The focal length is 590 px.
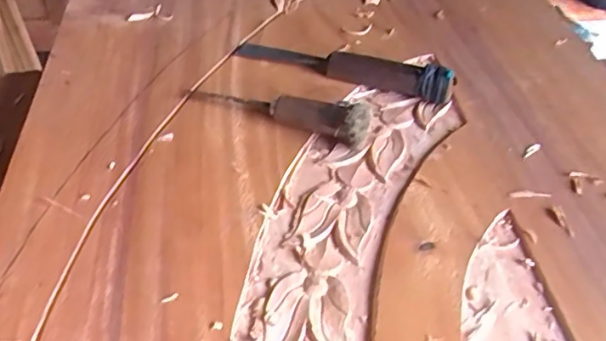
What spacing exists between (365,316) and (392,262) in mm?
50

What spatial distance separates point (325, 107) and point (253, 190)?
100 millimetres

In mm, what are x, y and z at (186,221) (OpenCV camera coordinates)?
(-90, 39, 449)

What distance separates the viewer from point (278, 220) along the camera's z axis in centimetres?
46.0

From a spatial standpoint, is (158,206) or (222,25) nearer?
(158,206)

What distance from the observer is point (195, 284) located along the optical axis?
1.337 ft

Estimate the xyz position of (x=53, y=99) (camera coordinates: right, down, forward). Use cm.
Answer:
(-23.5, -6.6, 54.7)

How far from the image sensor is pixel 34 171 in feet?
1.568

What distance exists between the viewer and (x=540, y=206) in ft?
1.577

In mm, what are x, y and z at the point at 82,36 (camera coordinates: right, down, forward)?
(-238, -144, 628)

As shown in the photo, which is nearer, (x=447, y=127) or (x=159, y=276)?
(x=159, y=276)

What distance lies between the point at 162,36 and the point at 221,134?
188 mm

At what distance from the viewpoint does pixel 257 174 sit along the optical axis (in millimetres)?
488

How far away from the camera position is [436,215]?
0.469 metres

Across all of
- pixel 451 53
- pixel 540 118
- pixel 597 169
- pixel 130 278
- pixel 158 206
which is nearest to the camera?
pixel 130 278

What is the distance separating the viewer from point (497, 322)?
40.4cm

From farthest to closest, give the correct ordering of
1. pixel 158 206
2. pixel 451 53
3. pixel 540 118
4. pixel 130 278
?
pixel 451 53 → pixel 540 118 → pixel 158 206 → pixel 130 278

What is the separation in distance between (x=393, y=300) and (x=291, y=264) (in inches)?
3.07

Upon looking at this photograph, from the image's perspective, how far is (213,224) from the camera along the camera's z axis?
448mm

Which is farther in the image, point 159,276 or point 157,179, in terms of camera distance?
point 157,179

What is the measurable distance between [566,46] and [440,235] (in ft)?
1.112

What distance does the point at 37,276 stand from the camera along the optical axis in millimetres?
408

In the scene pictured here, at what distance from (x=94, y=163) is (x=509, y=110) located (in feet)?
1.275
